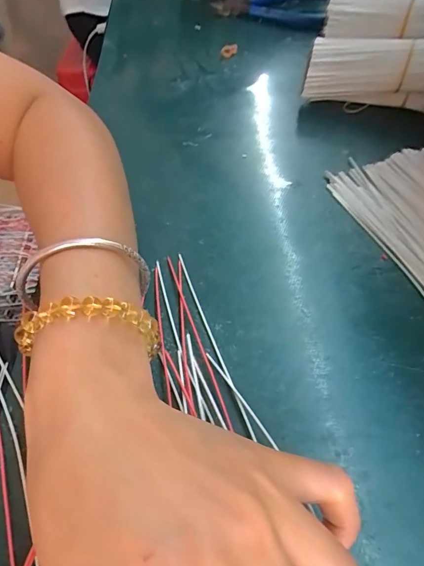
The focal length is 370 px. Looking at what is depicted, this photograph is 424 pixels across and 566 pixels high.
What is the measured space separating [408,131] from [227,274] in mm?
193

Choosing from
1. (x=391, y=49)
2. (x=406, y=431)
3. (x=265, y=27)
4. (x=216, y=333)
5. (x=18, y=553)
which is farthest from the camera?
(x=265, y=27)

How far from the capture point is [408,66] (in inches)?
11.55

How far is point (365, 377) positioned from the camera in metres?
0.193

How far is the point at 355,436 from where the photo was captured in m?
0.172

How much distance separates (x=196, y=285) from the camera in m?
0.233

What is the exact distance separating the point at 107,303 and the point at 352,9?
0.313m

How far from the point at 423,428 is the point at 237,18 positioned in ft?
1.575

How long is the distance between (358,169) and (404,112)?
3.29 inches

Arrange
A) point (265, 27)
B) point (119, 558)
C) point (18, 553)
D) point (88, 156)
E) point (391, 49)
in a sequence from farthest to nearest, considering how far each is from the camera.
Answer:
1. point (265, 27)
2. point (391, 49)
3. point (88, 156)
4. point (18, 553)
5. point (119, 558)

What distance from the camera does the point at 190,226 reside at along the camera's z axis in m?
0.272

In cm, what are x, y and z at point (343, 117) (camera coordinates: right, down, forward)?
(11.0, -13.5, 34.2)

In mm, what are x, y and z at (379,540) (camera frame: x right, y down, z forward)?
(69, 107, 142)

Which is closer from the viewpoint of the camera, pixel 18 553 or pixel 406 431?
pixel 18 553

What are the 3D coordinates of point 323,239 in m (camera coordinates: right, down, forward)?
(0.073, -0.026, 0.256)

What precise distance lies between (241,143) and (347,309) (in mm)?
171

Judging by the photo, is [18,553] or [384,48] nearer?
[18,553]

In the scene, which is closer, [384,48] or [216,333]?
[216,333]

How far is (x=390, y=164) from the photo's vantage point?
0.289m

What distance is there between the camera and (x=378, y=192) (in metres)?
0.278

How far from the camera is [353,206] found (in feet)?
0.900

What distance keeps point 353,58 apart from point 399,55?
1.32 inches

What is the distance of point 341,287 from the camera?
0.231 m
